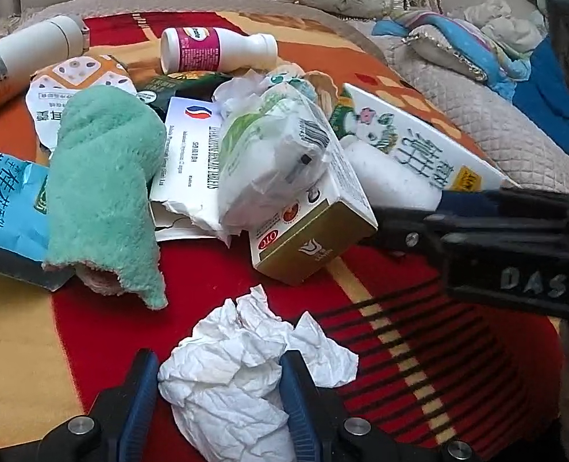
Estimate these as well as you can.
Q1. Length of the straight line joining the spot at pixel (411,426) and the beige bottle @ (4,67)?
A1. 375 mm

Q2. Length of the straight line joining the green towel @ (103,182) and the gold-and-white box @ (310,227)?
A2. 83 mm

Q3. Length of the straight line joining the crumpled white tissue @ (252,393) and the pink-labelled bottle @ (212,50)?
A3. 289 mm

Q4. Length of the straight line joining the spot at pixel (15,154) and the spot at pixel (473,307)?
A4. 314 mm

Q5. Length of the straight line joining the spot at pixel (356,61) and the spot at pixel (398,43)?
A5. 999 mm

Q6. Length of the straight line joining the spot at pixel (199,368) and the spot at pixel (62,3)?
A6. 1528 mm

